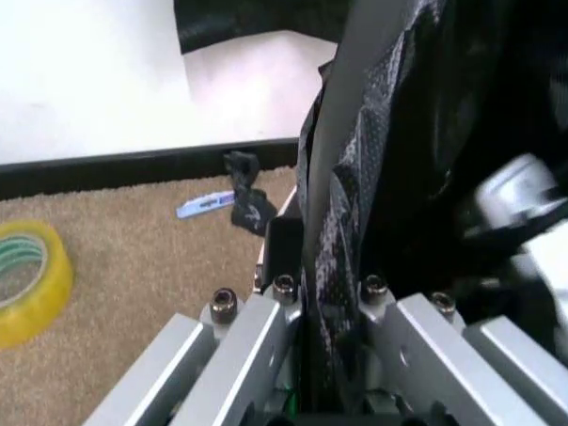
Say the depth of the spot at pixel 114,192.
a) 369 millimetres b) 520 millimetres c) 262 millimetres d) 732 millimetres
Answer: b
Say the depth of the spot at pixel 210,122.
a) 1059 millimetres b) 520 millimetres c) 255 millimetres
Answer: b
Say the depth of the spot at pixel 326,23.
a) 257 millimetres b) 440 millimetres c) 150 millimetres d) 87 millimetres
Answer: b
